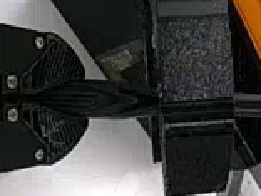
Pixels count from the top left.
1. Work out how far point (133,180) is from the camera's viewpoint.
approx. 19.8 in
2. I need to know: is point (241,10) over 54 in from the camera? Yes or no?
no
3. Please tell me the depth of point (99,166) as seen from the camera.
approx. 18.3 in
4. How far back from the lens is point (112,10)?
approx. 16.5 in
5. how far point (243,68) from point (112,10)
approx. 10.3 in
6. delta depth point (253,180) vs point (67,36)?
approx. 80.0 in
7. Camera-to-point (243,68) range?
approx. 22.7 in
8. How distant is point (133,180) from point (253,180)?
approx. 88.0 in
